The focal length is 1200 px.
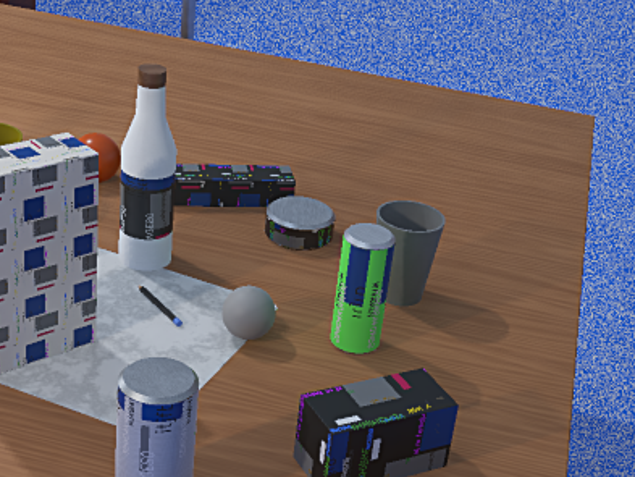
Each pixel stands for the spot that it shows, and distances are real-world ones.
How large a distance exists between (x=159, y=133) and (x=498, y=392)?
45.6cm

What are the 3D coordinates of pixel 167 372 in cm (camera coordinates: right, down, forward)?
(-12.4, 11.1, 99.5)

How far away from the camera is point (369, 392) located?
1.086 metres

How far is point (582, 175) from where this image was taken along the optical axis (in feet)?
5.754

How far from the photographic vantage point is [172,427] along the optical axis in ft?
3.203

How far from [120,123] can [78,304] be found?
0.581 metres

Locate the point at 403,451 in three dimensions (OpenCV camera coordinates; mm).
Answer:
(77, 193, 1079)

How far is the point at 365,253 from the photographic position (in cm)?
120.8

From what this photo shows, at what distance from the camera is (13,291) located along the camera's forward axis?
114.3 centimetres

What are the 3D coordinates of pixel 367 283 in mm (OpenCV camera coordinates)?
(51, 46, 1224)

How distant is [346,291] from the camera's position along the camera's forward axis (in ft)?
4.057

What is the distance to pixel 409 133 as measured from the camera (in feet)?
5.977

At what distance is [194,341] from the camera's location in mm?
1259

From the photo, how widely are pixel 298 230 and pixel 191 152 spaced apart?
297 mm

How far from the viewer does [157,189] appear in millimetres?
1333
